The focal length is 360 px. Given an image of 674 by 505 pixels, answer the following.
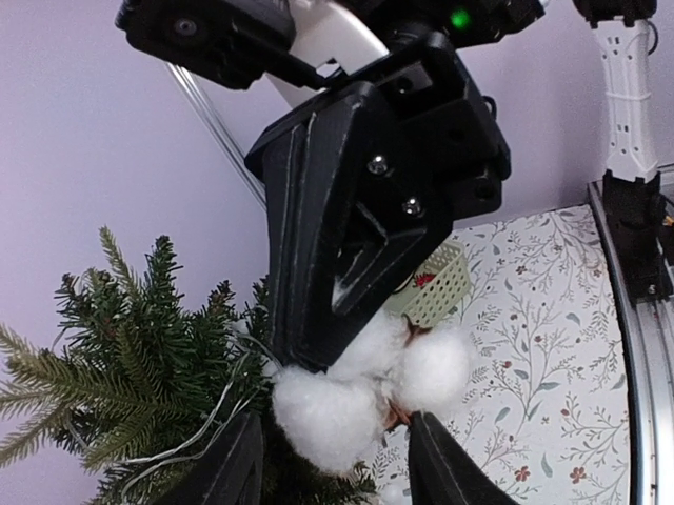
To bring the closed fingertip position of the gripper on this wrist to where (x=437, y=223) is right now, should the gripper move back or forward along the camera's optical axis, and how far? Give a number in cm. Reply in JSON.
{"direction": "forward", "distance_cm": 3.5}

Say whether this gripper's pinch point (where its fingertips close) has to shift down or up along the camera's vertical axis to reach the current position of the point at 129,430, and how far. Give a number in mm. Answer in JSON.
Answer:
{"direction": "down", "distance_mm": 53}

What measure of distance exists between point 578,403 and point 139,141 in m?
0.866

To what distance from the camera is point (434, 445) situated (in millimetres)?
72

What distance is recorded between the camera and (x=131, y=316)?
0.189 meters

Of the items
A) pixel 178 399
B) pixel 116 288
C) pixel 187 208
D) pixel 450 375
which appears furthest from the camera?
pixel 187 208

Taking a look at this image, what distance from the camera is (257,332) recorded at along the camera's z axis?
23.0 centimetres

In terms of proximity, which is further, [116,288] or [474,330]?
[474,330]

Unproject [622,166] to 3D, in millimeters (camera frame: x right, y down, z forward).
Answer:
(351, -98, 331)

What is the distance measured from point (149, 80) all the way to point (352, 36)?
2.528ft

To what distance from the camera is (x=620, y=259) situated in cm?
41.7

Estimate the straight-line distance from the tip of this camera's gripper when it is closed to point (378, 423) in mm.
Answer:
13

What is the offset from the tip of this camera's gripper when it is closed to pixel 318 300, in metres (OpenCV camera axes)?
(-0.005, -0.037, 0.003)

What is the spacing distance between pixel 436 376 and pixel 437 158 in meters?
0.076

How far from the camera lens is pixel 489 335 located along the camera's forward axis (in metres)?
0.475

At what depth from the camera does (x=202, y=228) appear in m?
0.765

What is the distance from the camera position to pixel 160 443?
0.185m

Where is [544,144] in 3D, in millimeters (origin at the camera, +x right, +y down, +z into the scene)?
(397, -194, 577)

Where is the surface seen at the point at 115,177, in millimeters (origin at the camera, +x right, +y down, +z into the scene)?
(-427, -137, 604)

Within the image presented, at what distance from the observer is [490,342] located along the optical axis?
0.464 m

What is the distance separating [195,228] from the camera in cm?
74.8

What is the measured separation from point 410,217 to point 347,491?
177 millimetres

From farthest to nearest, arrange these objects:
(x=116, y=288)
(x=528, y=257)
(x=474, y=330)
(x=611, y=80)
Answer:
1. (x=528, y=257)
2. (x=474, y=330)
3. (x=611, y=80)
4. (x=116, y=288)

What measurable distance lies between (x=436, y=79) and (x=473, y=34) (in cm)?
10.5

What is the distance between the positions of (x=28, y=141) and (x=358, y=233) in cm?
66.5

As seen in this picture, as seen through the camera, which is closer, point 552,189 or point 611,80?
point 611,80
